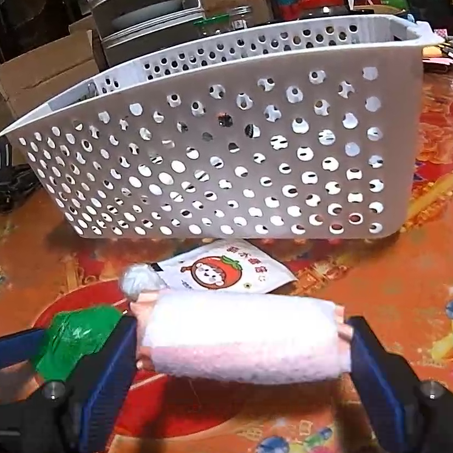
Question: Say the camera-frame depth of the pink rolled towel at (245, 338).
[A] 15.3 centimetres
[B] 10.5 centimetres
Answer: [B] 10.5 centimetres

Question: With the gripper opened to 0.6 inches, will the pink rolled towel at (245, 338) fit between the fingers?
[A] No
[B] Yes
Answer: [A] No

